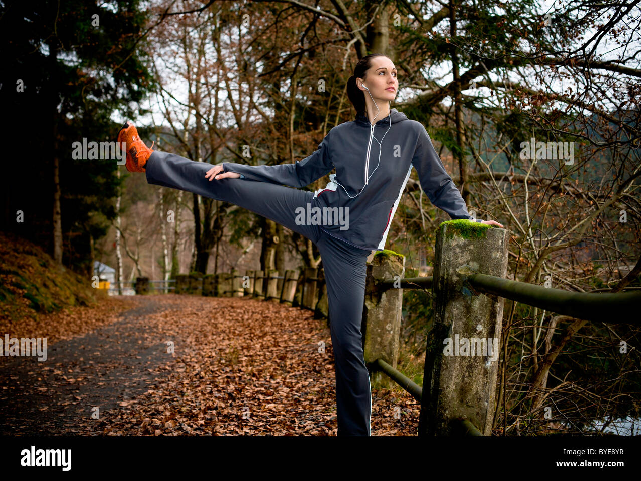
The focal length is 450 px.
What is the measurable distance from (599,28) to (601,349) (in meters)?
2.94

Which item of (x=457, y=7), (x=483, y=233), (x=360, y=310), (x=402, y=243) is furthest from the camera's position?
(x=402, y=243)

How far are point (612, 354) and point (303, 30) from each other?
1139cm

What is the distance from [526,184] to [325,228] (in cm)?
325

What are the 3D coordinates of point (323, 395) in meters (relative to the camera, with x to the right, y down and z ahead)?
(0.03, 1.50, 4.36)

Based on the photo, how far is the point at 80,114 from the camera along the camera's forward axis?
1468 cm

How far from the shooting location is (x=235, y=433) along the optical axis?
3.48 metres

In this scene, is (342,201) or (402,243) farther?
(402,243)

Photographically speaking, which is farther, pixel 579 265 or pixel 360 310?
pixel 579 265

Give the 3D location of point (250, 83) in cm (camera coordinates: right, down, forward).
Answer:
(-201, -453, 1294)

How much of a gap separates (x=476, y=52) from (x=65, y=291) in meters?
11.8

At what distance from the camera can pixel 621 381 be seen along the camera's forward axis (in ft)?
13.5

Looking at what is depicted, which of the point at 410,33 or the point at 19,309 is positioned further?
the point at 19,309

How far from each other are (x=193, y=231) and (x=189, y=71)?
12.9 meters

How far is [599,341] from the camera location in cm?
500

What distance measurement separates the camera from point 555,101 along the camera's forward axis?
14.5 ft

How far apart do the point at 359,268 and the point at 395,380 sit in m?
1.02

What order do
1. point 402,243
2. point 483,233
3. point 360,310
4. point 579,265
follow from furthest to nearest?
point 402,243 > point 579,265 > point 360,310 > point 483,233

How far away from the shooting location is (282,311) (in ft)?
36.5

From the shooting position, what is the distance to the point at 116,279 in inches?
1270

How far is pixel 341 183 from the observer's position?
2.64m

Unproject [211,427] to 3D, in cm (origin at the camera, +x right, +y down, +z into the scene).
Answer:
(-88, 151, 361)

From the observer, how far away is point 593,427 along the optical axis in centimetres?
414
